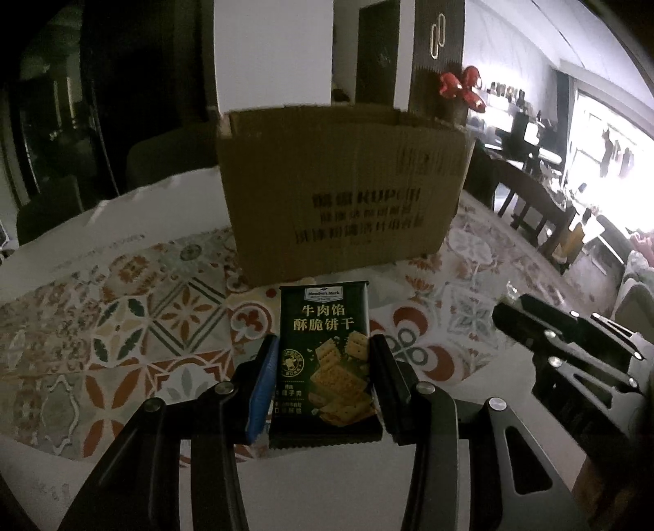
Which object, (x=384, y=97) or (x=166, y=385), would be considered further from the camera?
(x=384, y=97)

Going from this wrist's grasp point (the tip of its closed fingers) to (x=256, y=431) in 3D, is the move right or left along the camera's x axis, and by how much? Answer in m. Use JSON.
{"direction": "left", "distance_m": 0.021}

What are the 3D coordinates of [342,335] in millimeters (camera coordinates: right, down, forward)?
(9, 27, 117)

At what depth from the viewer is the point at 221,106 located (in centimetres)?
94.9

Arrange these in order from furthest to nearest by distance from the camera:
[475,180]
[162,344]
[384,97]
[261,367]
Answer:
1. [384,97]
2. [475,180]
3. [162,344]
4. [261,367]

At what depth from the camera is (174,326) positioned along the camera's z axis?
208mm

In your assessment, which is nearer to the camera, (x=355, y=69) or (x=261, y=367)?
(x=261, y=367)

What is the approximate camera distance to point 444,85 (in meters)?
1.714

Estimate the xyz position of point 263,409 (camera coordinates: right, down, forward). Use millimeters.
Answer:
(-21, 46, 77)

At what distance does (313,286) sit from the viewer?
13.6 centimetres

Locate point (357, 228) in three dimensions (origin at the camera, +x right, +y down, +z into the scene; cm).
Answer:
(3.1, -4.5, 22.4)

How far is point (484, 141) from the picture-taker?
2320 millimetres

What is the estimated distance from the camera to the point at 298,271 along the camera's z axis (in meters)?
0.244

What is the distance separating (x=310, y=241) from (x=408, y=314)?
113mm

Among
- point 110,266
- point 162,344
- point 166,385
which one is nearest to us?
point 166,385

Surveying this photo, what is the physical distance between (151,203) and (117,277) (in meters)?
0.216

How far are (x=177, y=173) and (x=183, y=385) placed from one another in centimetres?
53.9

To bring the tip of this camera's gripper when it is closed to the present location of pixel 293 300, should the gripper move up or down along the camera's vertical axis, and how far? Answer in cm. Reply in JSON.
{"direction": "up", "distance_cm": 2.3}

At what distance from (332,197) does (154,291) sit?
0.219 meters

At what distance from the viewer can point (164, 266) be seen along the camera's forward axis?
0.877 feet

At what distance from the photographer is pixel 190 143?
1.610 feet

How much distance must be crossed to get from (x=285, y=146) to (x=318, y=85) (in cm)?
127.1

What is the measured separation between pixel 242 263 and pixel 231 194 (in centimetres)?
6.9

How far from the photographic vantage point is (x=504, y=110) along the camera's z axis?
6.734 feet

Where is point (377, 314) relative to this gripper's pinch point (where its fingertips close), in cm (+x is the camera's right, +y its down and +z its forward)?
(4.9, -0.1, 9.5)

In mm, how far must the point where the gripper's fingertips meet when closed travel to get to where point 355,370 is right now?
29

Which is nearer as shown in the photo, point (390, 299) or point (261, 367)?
point (261, 367)
